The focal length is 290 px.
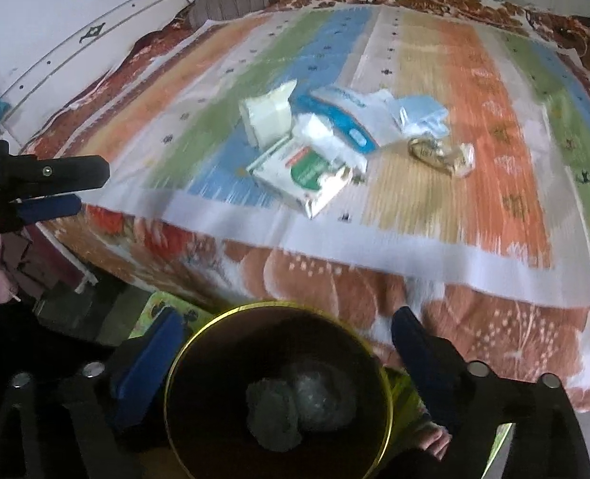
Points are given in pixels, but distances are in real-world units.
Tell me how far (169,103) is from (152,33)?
30.73 inches

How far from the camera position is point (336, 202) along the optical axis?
29.9 cm

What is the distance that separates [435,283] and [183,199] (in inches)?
11.92

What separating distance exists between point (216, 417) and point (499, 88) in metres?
0.720

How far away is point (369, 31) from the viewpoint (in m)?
0.574

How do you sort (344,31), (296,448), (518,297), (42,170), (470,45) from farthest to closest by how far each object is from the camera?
1. (344,31)
2. (470,45)
3. (296,448)
4. (518,297)
5. (42,170)

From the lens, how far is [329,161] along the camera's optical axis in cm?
29.4

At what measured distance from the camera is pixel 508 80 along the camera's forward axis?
39.5 cm

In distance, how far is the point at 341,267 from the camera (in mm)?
271

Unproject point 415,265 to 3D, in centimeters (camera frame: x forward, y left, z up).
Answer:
(25.1, -11.0, -2.4)

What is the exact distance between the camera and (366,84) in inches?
17.07

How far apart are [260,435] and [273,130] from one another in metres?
0.442

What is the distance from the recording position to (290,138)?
334mm

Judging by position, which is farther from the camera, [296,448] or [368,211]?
[296,448]

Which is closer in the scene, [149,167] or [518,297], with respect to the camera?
[518,297]

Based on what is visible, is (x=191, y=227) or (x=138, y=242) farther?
(x=138, y=242)

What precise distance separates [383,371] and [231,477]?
221mm

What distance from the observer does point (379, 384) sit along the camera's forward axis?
25.2 centimetres

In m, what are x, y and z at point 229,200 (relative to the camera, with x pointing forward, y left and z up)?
(0.340, 0.078, 0.046)

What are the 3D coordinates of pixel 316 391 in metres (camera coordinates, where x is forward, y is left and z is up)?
(0.413, -0.036, -0.237)

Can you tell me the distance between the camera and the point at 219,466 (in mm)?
265

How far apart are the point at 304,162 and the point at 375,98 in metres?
0.202

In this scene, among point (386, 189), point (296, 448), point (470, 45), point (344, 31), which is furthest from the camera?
point (344, 31)
